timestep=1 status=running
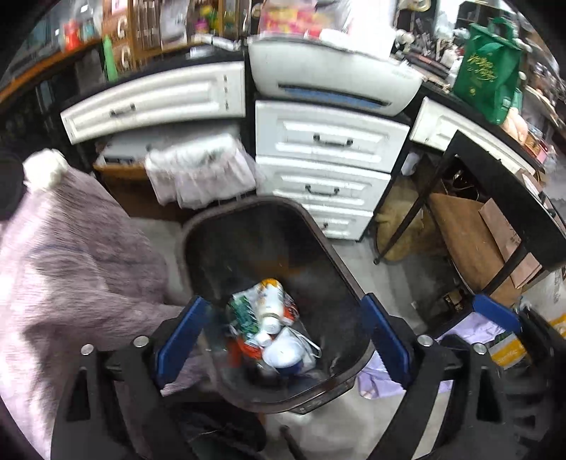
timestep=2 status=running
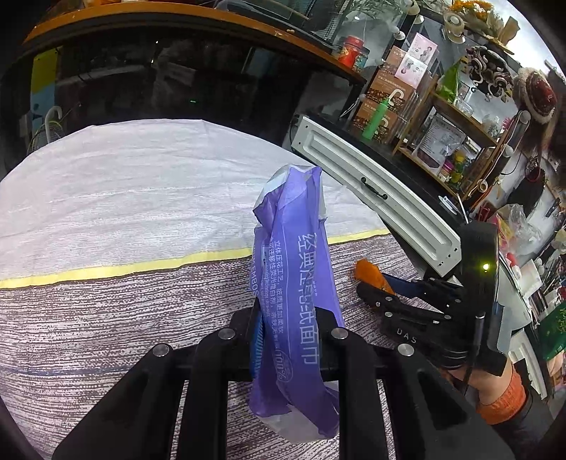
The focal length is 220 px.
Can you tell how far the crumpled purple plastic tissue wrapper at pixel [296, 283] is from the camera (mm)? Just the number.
87
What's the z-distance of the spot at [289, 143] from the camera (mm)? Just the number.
1310
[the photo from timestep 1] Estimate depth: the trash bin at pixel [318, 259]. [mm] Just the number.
336
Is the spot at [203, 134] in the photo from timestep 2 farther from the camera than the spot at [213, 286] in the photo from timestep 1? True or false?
false
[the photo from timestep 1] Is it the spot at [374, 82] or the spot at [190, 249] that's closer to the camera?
spot at [190, 249]
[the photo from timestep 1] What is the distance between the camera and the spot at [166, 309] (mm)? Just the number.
238
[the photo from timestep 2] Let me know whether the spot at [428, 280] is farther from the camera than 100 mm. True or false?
true
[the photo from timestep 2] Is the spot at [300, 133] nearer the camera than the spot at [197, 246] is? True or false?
false
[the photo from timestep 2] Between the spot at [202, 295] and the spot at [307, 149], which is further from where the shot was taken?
spot at [307, 149]
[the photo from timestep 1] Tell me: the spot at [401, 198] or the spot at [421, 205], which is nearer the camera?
spot at [421, 205]
